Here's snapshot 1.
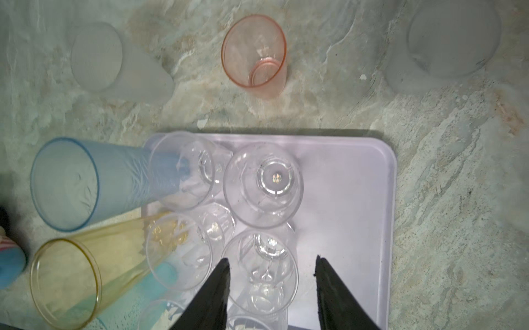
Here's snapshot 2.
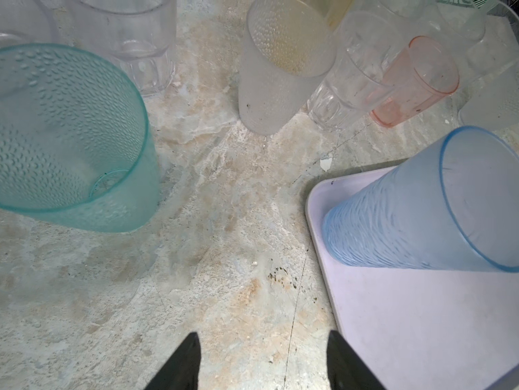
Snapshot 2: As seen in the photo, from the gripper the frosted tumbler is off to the right.
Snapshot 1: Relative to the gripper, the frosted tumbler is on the left.
